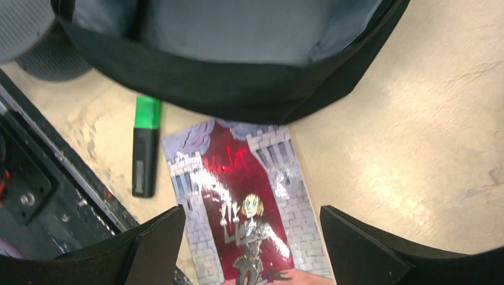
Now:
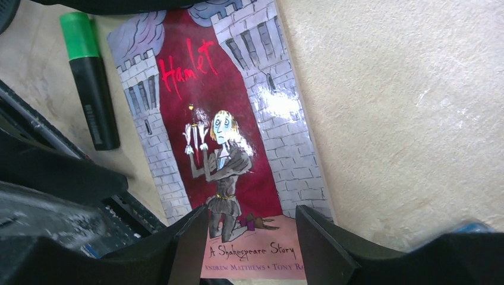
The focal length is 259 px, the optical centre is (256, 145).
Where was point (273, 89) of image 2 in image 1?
[288, 182]
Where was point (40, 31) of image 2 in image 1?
[104, 93]
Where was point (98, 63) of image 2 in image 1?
[156, 133]
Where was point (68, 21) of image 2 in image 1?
[143, 101]
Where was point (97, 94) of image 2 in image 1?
[150, 155]
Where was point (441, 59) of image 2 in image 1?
[385, 191]
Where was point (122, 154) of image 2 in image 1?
[153, 203]
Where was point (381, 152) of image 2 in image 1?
hidden
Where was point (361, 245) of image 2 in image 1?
on the gripper
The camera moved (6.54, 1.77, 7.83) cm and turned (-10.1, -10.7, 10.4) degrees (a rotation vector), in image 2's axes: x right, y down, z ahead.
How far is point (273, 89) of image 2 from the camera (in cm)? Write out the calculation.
Match in image 1: (288, 182)
Lens distortion: small
Without the rotation = (288, 182) rotated by (10.1, 10.7, -10.4) degrees = (341, 126)
Parallax in x = 341 - 273 = 68 px
Pixels from centre = 341 - 256 = 85 px
Depth = (focal length * move right - pixels from centre * move ahead) / parallax = (259 * 6.54 - 85 * 7.83) / 68 = (1693.86 - 665.55) / 68 = 1028.31 / 68 = 15.1 cm
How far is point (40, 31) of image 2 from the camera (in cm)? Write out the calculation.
Match in image 1: (104, 93)
Lens distortion: small
Without the rotation = (104, 93) rotated by (10.1, 10.7, -10.4) degrees = (148, 74)
Parallax in x = 148 - 40 = 108 px
Pixels from centre = 148 - 256 = -108 px
Depth = (focal length * move right - pixels from centre * move ahead) / parallax = (259 * 6.54 - (-108) * 7.83) / 108 = (1693.86 - (-845.64)) / 108 = 2539.5 / 108 = 23.5 cm
